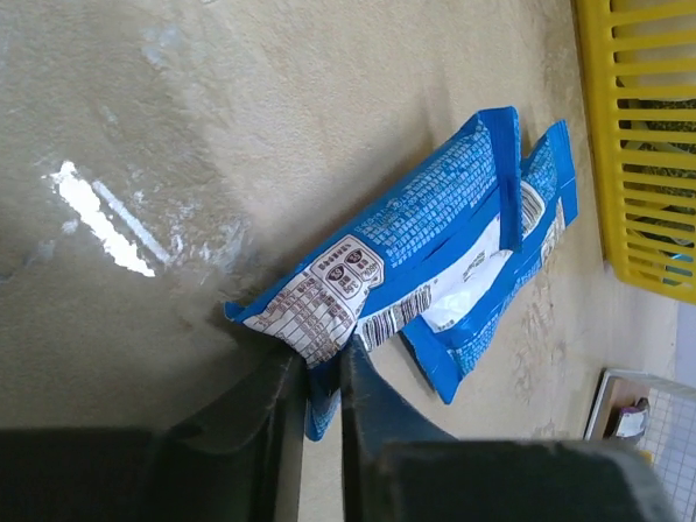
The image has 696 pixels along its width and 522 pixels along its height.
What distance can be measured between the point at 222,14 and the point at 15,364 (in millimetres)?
96

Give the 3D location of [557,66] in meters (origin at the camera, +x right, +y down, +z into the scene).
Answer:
(0.117, -0.108, 0.252)

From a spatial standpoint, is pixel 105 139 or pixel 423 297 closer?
pixel 105 139

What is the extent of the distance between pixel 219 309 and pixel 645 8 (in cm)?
25.4

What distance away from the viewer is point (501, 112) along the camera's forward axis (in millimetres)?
163

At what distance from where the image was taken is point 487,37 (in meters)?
0.200

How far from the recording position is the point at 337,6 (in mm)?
140

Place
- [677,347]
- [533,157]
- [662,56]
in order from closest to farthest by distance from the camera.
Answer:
1. [533,157]
2. [662,56]
3. [677,347]

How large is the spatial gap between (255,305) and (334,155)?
0.057 m

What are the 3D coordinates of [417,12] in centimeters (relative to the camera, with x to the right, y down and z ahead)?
(2.6, -9.1, 16.6)

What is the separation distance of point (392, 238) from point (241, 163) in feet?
0.163

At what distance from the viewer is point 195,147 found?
117 millimetres

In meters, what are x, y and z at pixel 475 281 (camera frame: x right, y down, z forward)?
(0.053, 0.009, 0.191)

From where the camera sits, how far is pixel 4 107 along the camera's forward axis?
0.089m

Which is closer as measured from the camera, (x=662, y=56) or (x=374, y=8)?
(x=374, y=8)

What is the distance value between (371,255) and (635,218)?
0.275 meters

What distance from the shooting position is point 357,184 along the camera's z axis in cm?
15.9

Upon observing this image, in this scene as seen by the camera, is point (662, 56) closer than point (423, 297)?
No

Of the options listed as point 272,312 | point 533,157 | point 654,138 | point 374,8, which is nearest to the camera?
point 272,312

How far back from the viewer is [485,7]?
19.5 cm

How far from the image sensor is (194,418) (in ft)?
0.257

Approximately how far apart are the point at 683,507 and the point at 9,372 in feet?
2.206

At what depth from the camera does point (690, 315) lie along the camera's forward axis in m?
0.663
